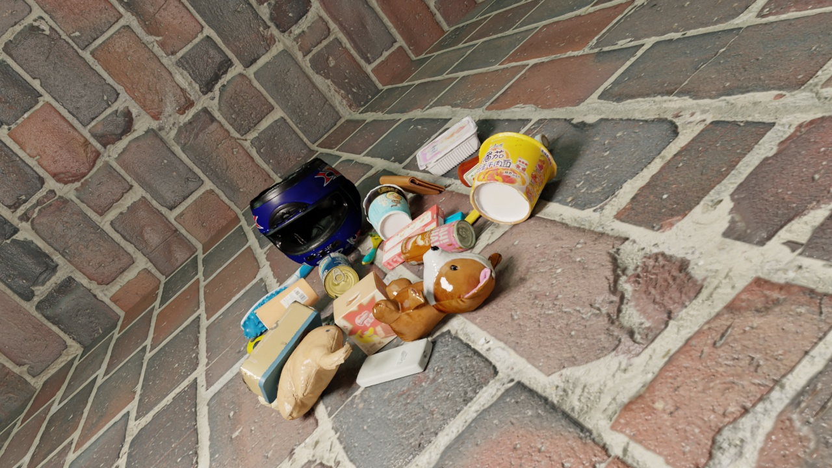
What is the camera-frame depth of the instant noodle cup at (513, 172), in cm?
104.3
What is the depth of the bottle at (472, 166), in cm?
123.0
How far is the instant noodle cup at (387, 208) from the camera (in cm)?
134.8
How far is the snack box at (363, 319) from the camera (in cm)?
102.6
